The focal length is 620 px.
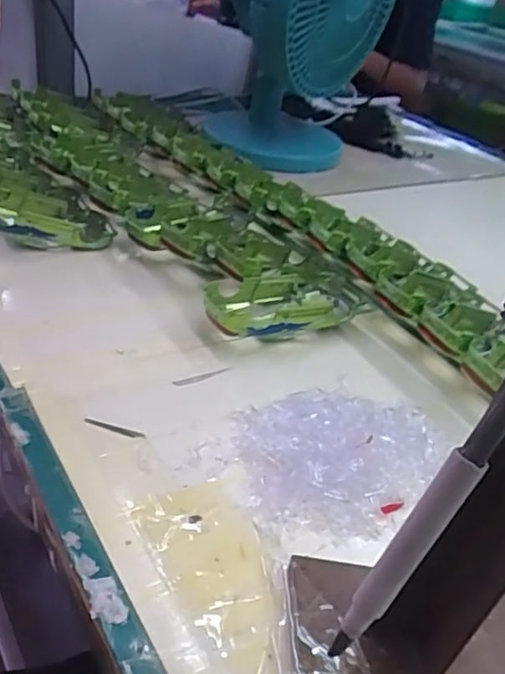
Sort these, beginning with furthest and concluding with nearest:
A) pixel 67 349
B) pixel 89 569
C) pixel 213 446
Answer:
pixel 67 349, pixel 213 446, pixel 89 569

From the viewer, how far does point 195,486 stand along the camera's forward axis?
35.8cm

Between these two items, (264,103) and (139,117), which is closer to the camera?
(139,117)

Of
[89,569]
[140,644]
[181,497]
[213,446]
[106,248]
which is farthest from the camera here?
[106,248]

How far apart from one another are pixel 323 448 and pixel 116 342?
0.585ft

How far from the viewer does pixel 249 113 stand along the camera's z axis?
38.21 inches

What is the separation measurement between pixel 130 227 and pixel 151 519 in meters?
0.323

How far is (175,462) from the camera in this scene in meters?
0.370

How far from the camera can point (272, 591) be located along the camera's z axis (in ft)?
0.997

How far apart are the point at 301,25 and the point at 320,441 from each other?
1.909 ft

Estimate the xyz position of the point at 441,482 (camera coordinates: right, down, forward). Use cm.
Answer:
(5.1, 4.0, 17.0)

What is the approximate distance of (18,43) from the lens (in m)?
0.904

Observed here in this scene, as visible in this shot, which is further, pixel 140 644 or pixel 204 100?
pixel 204 100

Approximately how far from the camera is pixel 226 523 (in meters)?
0.339

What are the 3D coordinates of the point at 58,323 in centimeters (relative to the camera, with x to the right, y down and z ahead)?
(-15.2, -1.0, 47.8)

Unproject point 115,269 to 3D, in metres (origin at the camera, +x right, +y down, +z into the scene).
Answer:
(-0.127, -0.061, 0.577)

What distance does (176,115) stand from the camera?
94.3 centimetres

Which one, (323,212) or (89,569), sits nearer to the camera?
(89,569)

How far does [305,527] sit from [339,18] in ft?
2.126

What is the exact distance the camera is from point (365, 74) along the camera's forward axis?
3.653 ft

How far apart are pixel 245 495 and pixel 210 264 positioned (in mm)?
251

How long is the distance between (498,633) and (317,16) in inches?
27.83

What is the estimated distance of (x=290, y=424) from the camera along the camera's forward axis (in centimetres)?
40.0
